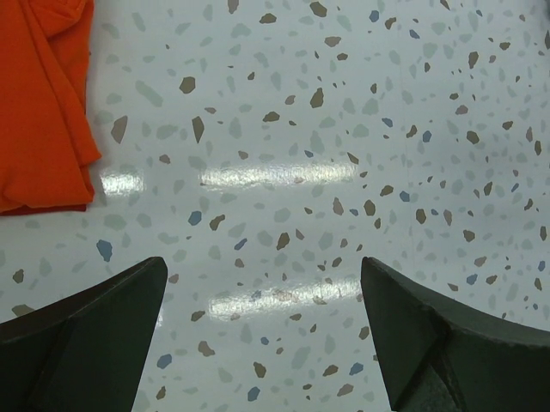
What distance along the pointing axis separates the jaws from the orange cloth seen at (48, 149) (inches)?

Looks like 5.3 inches.

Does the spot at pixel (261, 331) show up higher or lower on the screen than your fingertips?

In the image, the spot at pixel (261, 331) appears lower than the fingertips.

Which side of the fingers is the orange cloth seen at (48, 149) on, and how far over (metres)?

Roughly 0.177 metres left for the orange cloth seen at (48, 149).

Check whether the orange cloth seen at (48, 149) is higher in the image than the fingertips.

Yes.

